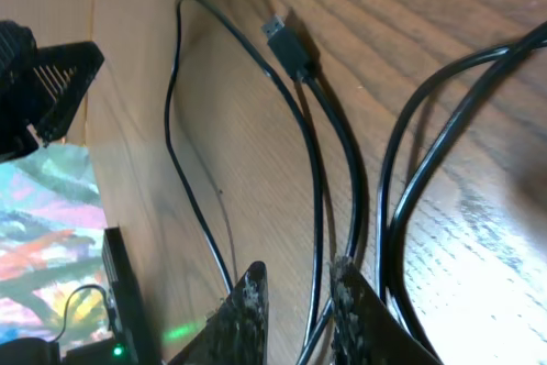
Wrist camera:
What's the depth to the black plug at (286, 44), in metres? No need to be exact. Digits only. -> 0.18
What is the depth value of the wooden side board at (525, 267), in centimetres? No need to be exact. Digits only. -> 11
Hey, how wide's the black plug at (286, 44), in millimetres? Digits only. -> 15
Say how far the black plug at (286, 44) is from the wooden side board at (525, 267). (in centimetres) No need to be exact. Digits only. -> 14
